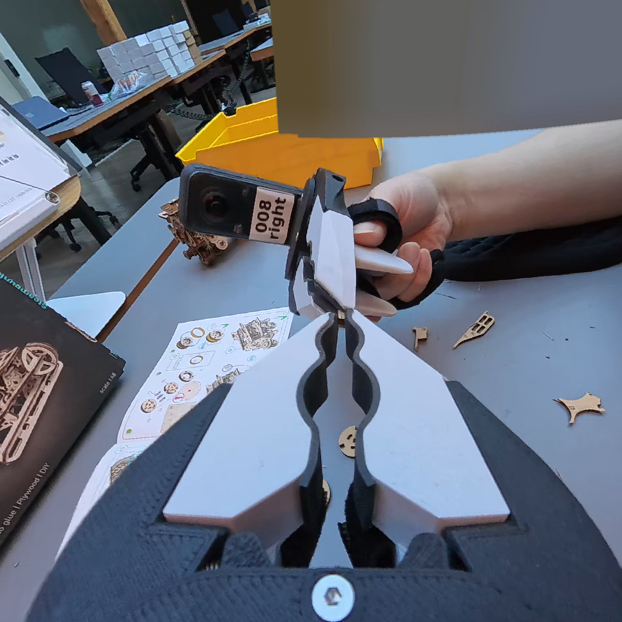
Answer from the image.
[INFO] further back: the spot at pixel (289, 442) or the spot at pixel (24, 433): The spot at pixel (24, 433).
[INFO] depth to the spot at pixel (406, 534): 6 centimetres.
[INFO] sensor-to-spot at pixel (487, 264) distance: 33 centimetres.
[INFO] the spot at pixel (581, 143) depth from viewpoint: 29 centimetres.
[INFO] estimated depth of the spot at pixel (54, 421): 32 centimetres.
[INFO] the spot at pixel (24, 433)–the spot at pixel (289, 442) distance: 32 centimetres.
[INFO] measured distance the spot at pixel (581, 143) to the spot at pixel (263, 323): 32 centimetres.
